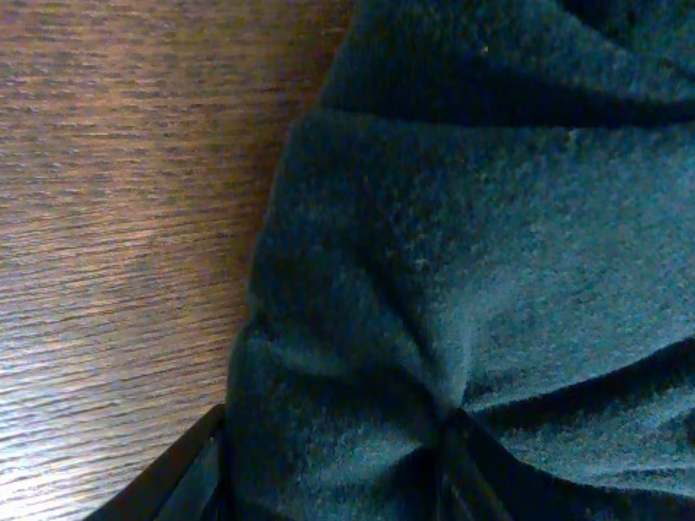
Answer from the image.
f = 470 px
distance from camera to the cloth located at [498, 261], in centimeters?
9.6 centimeters.
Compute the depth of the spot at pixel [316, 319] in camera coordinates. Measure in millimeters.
91 millimeters.
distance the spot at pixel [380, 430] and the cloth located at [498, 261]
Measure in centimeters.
4.1 centimeters.
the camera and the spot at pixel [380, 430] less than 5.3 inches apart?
Yes.
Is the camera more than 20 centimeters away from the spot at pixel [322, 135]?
No.
